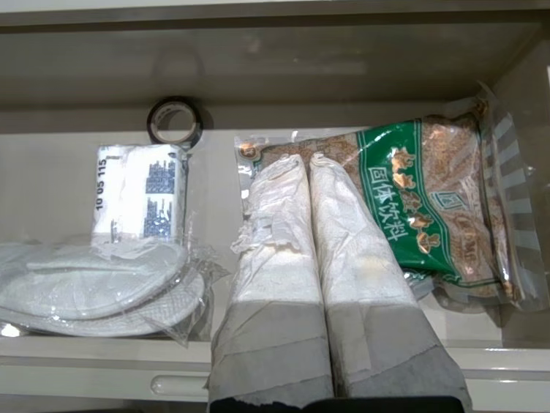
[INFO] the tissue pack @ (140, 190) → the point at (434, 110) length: 32.6 cm.
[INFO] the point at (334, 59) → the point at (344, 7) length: 8.4 cm.
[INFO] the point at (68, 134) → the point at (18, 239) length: 13.2 cm.
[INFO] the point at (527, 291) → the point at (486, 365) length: 10.4 cm.
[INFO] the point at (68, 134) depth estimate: 54.4 cm.
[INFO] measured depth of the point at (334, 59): 43.0 cm.
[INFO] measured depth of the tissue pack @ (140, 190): 47.6 cm.
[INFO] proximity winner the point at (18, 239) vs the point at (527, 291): The point at (527, 291).
